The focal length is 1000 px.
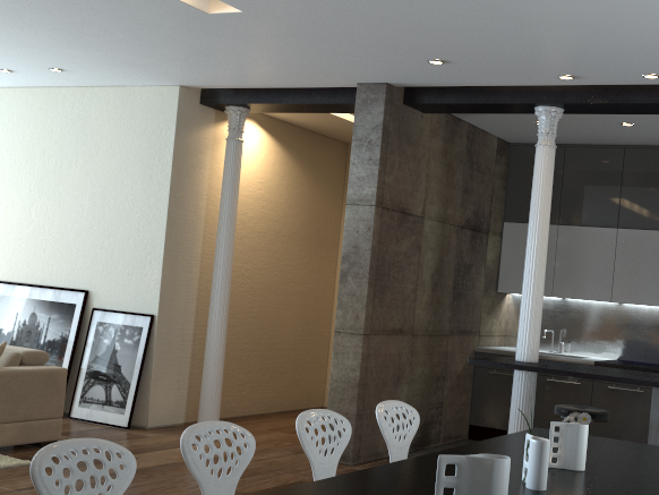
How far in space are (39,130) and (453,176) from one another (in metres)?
3.93

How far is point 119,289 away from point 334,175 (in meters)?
3.09

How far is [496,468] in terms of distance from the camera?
10.0 ft

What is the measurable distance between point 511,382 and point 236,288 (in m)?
2.80

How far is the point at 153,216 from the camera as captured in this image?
29.4ft

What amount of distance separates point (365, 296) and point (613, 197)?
314 cm

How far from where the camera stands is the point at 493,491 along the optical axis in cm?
305

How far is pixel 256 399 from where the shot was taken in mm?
10195

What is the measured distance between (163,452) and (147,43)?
3043 mm

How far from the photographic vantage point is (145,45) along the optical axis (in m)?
7.52

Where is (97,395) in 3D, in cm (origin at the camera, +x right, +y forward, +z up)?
(-201, 895, -130)

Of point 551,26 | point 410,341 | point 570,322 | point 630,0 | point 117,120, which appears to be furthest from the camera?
point 570,322

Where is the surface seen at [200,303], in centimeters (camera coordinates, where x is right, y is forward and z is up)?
(-117, 936, -51)

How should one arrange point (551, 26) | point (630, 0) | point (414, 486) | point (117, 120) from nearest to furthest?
point (414, 486) → point (630, 0) → point (551, 26) → point (117, 120)

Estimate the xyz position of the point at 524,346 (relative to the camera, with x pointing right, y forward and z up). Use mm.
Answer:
(1487, 7541, -751)

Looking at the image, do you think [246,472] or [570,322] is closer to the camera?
[246,472]

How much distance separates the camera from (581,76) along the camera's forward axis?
6931 millimetres

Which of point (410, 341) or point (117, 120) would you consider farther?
point (117, 120)

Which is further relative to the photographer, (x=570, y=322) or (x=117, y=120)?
(x=570, y=322)

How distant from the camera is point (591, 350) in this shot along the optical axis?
9914 mm

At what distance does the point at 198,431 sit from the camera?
146 inches

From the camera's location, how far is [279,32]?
6.66 meters

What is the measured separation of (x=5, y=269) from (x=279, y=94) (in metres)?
3.25
